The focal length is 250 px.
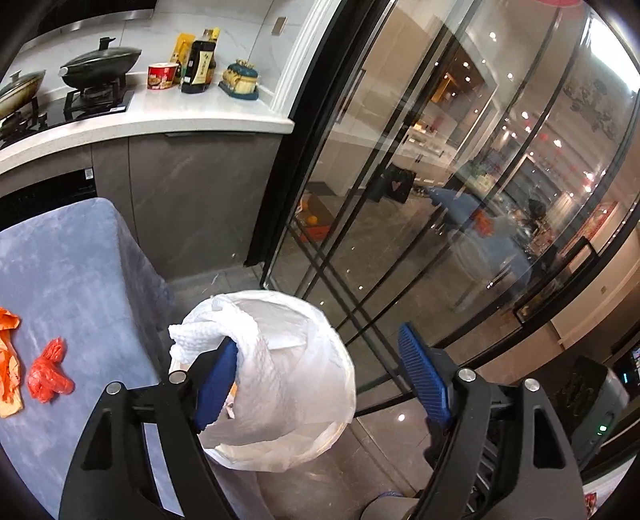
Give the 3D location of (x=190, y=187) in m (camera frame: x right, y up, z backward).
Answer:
(-0.425, 0.238, -0.700)

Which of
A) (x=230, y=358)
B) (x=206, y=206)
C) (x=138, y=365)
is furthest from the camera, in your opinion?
(x=206, y=206)

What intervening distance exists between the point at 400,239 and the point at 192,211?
0.691 m

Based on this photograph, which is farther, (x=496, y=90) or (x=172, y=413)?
(x=496, y=90)

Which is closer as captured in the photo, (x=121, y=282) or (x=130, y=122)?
(x=121, y=282)

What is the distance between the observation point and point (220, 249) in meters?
1.030

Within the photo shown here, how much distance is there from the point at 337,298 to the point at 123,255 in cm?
64.3

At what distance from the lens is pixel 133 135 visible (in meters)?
0.445

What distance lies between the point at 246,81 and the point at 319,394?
3.294ft

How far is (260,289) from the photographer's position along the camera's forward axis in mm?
1225

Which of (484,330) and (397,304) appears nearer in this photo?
(484,330)

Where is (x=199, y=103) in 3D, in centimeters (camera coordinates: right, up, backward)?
(-39.4, 50.4, -60.7)

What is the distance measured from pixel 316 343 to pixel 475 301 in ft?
1.178

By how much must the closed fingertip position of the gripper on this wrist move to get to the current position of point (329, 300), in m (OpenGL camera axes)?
(0.029, -0.105, -0.715)

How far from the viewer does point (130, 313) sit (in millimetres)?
243

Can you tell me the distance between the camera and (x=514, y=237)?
0.369 meters

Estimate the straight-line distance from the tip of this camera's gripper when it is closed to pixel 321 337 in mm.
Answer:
250

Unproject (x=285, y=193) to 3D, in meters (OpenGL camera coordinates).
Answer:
(-0.131, 0.246, -0.891)

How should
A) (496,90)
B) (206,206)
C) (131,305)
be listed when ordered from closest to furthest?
(131,305)
(496,90)
(206,206)

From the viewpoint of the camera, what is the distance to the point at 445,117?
419mm

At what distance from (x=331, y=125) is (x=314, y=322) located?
0.591 metres

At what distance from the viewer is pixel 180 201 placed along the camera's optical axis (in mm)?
713

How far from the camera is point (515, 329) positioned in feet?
1.240

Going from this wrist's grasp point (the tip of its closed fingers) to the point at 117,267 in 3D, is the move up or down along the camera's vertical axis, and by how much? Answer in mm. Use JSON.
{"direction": "up", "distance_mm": 24}

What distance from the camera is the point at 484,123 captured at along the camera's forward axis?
356 mm

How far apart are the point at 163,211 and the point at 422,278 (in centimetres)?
81.3

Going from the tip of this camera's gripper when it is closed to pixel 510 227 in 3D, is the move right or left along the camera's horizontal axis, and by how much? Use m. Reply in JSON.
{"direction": "right", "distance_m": 0.368}
